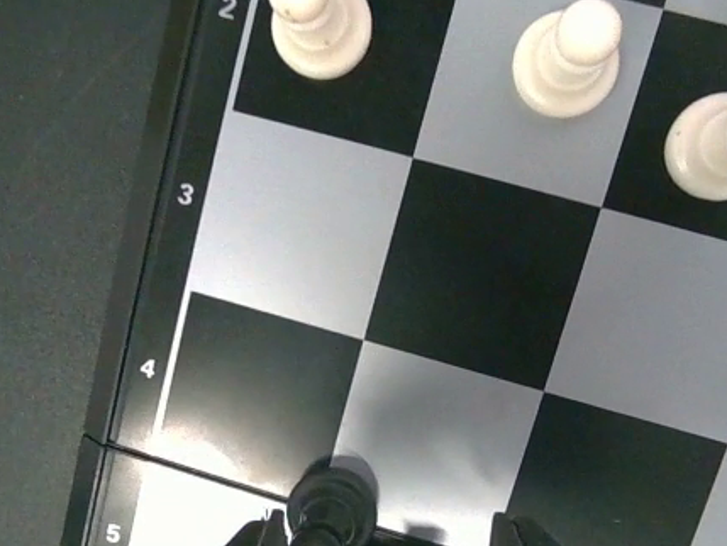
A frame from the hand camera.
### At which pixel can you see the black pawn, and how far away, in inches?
329,509, 4.2 inches

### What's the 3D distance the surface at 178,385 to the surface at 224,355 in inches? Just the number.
0.4

